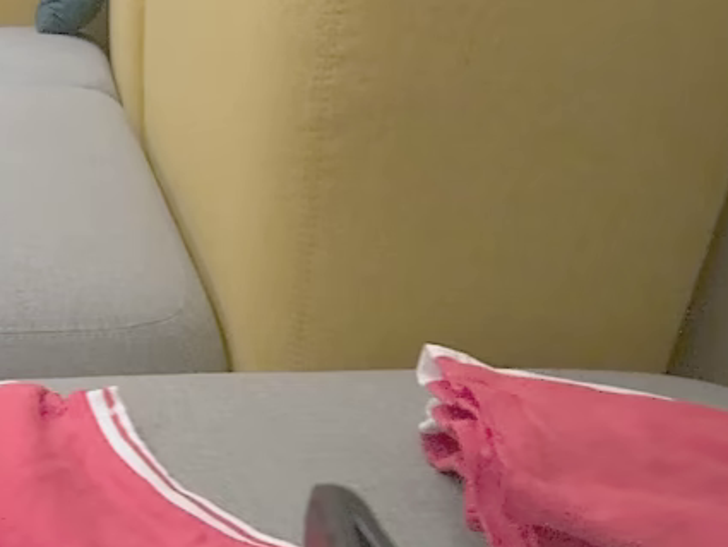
the yellow backrest at pixel (449,72) range from camera:
56 centimetres
pixel (651,288) → the yellow backrest at pixel (449,72) length:
22 centimetres
pixel (619,270) to pixel (257,43) straight line:
29 centimetres
greater camera distance (pixel (651,288), pixel (463,76)):
Pixel (651,288)
pixel (459,146) depth:
58 centimetres
pixel (564,314) depth estimate:
64 centimetres
camera range gap pixel (132,38) over pixel (257,43):
105 centimetres
estimated depth of pixel (619,270):
64 centimetres
